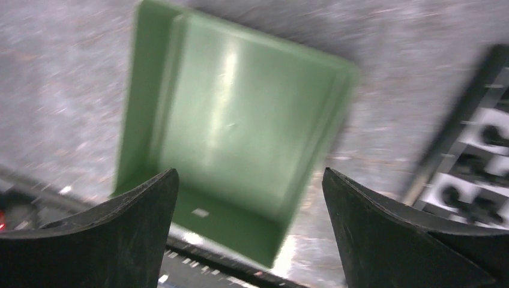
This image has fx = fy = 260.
Prompt: Is the robot's tool lined up with the green tray at (239, 99), allowing 0.02 metres of error?
Response: No

Prompt: How big is the sideways gap from the hand to the small black chess pawn at (492, 137), and which way, in m? Roughly is fine.
Response: Right by 0.20 metres

Prompt: Please tell me the depth of the small black chess pawn at (492, 137) as seen from the camera. I need it in m. Roughly is fine.
Response: 0.21 metres

Prompt: In the approach direction, what's the distance between the fingertips and the green tray at (239, 99), in m? Roughly is fine.
Response: 0.13 metres

